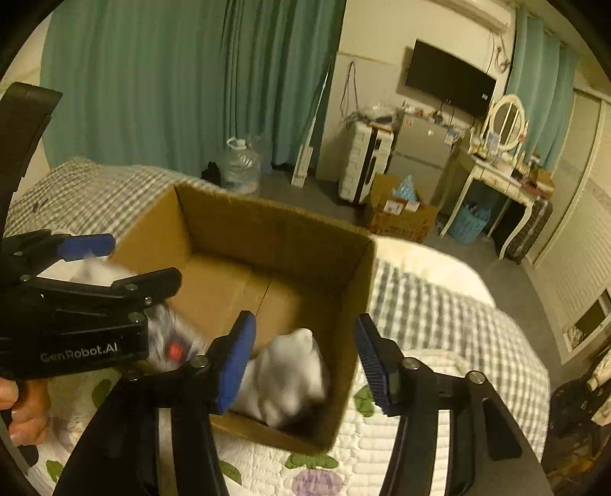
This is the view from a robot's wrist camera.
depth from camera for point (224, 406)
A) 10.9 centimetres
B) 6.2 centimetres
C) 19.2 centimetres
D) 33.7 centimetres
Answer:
B) 6.2 centimetres
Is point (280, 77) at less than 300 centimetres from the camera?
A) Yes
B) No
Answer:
A) Yes
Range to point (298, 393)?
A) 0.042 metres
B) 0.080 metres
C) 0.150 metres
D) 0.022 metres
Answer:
C) 0.150 metres
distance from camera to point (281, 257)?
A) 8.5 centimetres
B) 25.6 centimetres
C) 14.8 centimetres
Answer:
B) 25.6 centimetres
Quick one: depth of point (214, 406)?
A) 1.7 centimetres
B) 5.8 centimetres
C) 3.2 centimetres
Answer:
B) 5.8 centimetres
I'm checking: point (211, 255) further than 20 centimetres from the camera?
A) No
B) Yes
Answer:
B) Yes
